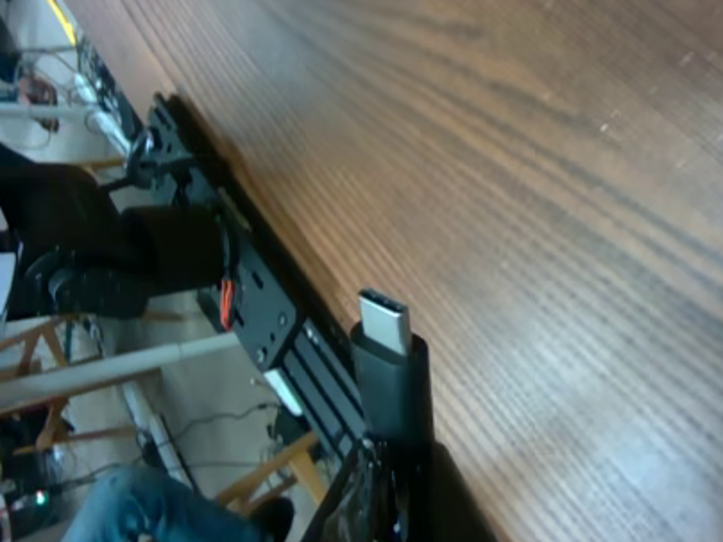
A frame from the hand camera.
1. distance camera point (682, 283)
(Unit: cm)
23.3 centimetres
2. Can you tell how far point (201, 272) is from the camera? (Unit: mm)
410 millimetres
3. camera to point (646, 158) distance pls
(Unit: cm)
23.6 centimetres
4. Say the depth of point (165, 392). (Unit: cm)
241.4 centimetres
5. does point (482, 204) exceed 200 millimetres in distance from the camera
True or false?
True
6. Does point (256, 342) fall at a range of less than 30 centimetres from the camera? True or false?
False
